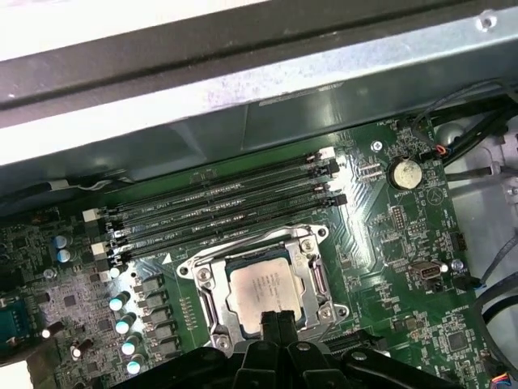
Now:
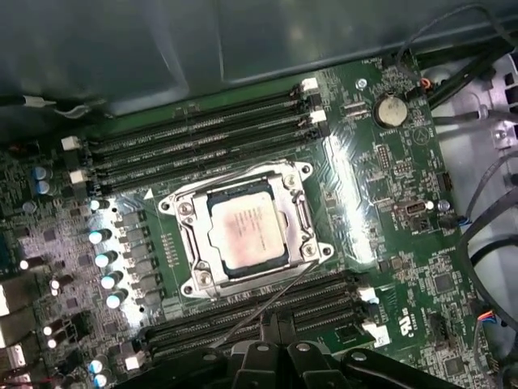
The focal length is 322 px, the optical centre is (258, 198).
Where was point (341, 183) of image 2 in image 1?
[357, 245]
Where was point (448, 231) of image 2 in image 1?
[462, 291]
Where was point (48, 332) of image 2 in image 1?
out of view
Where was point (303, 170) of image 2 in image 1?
[320, 233]
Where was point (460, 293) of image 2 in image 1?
[473, 351]
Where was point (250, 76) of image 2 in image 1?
[267, 143]
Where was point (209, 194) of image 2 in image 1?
[227, 260]
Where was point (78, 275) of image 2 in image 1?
[98, 339]
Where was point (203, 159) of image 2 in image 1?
[221, 223]
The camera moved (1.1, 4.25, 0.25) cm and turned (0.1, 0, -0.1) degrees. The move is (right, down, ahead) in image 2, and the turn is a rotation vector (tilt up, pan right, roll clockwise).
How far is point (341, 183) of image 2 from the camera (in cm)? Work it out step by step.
In image 1: (357, 245)
Lens distortion: small
With the camera's turn undone = (357, 245) rotated by (-0.1, 0, 0.1) degrees = (357, 246)
Disparity in y = 246 - 183 = 63 px
Pixels from centre = 246 - 198 = 48 px
Depth = (focal length * move down - pixels from centre * move ahead) / disparity = (322 * 4.25 - 48 * 0.25) / 63 = (1368.5 - 12) / 63 = 1356.5 / 63 = 21.5 cm
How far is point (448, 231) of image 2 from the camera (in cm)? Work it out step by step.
In image 1: (462, 291)
Lens distortion: small
With the camera's turn undone = (462, 291) rotated by (-0.1, 0, 0.1) degrees = (462, 292)
Disparity in y = 292 - 231 = 61 px
Pixels from centre = 292 - 198 = 94 px
Depth = (focal length * move down - pixels from centre * move ahead) / disparity = (322 * 4.25 - 94 * 0.25) / 61 = (1368.5 - 23.5) / 61 = 1345 / 61 = 22.0 cm
